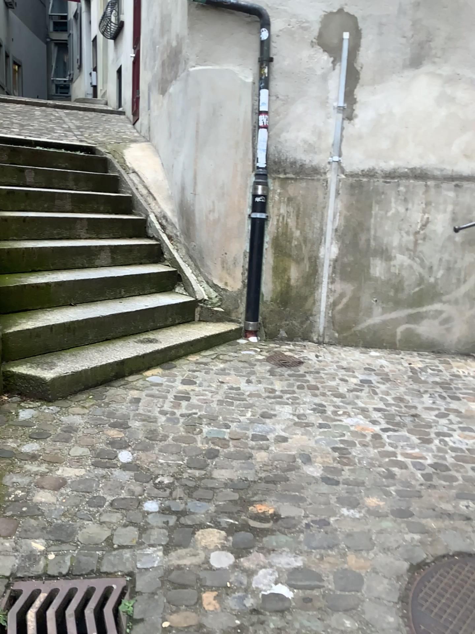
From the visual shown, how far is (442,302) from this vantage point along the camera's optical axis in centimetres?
402

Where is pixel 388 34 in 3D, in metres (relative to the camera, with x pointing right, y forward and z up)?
(1.12, 3.88, 2.03)

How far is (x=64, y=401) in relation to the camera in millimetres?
2811

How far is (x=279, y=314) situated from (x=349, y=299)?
548 millimetres

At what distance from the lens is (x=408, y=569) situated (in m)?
1.77

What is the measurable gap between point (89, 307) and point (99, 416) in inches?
41.9

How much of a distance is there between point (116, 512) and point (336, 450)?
1.09 meters

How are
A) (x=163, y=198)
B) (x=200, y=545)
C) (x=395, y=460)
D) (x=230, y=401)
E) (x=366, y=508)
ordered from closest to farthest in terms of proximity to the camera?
(x=200, y=545) < (x=366, y=508) < (x=395, y=460) < (x=230, y=401) < (x=163, y=198)

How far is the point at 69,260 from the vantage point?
3.93 metres

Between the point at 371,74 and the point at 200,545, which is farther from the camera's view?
the point at 371,74

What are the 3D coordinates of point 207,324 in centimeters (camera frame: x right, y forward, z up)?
(-22, 402, -11)

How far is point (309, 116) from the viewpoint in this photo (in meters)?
3.99

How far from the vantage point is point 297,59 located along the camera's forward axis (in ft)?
12.9

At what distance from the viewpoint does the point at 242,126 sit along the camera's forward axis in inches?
157

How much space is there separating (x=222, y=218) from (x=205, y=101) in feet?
3.05

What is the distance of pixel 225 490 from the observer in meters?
2.18

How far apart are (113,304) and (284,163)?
168 cm

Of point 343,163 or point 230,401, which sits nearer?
point 230,401

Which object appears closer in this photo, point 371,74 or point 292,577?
point 292,577

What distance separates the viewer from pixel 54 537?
1.85 m

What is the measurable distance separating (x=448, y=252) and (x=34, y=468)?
3212mm

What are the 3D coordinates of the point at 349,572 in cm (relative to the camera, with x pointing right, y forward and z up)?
(37, 175, -87)

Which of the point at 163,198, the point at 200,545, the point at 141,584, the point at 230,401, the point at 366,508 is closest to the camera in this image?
the point at 141,584
